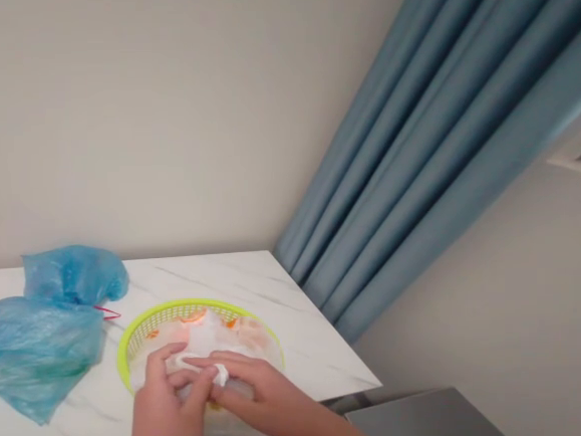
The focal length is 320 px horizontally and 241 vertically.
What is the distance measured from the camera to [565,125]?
55.1 cm

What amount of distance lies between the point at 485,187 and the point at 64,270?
844 mm

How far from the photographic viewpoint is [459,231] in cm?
68.1

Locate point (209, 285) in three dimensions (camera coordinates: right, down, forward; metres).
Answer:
(-0.228, 0.253, 0.864)

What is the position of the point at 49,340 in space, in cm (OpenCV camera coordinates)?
(-42.1, 28.5, 44.0)

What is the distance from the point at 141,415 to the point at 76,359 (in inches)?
14.49

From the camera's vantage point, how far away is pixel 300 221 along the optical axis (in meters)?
0.976

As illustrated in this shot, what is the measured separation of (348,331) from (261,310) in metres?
0.260

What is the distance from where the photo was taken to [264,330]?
491mm

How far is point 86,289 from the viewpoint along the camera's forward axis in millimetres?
609

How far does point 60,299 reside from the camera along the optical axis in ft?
1.911

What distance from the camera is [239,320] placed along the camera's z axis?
503 mm

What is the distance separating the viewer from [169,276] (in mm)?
847

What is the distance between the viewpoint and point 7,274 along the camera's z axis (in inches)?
25.23

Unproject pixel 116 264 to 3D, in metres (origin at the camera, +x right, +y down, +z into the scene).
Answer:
(-0.462, 0.157, 0.756)

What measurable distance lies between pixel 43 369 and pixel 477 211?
83.7 centimetres
